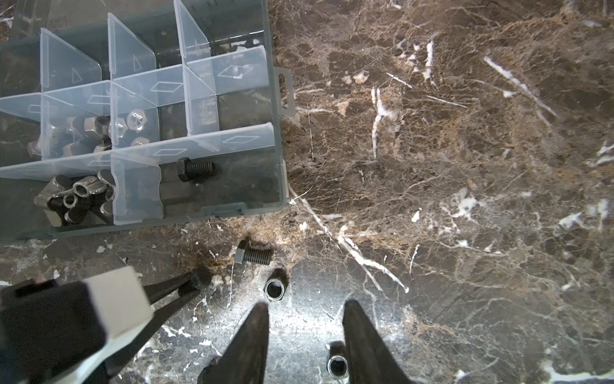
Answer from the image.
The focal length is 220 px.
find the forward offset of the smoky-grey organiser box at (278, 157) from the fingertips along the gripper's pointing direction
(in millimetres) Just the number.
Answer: 115
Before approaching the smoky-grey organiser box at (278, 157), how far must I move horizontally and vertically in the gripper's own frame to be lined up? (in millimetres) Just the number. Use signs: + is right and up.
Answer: [-25, 29]
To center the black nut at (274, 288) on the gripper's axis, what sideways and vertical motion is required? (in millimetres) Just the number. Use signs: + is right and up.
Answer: [-33, -92]
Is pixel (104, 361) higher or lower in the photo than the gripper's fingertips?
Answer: Lower.
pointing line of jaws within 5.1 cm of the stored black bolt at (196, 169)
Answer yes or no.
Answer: No.
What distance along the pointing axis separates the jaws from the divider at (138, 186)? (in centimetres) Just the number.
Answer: 12.8
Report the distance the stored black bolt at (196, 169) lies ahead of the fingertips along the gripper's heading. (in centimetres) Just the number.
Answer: 14.7
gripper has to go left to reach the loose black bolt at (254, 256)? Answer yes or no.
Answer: Yes.
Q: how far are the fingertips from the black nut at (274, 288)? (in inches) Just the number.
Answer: 5.3
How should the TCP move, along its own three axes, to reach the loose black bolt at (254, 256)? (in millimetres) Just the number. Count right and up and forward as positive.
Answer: [-53, -64, 103]
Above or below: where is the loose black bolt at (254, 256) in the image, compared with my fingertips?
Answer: Above.
